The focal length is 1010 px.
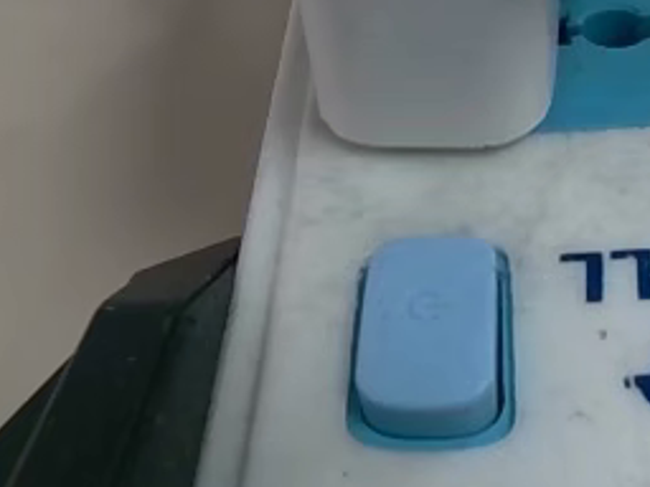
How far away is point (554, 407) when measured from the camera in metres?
0.079

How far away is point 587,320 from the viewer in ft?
0.275

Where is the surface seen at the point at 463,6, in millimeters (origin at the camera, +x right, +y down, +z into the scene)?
(12, -20, 85)

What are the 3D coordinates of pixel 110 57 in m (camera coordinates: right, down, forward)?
(-0.036, -0.032, 0.173)

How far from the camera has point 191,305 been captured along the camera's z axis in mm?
86

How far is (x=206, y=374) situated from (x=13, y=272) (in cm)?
6.6

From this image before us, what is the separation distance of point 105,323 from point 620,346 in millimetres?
42

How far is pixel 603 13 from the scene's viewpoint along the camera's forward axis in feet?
0.358

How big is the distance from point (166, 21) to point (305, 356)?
4.20 inches

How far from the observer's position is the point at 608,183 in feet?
0.308

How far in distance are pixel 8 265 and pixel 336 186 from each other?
6.3 cm

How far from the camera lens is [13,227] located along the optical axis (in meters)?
0.149

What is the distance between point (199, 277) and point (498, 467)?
33 mm

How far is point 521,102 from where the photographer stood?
0.096 meters

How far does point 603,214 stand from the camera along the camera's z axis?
0.092 meters

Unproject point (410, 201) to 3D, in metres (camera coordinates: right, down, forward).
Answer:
(0.008, -0.004, 0.097)

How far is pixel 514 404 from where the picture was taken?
0.079 metres
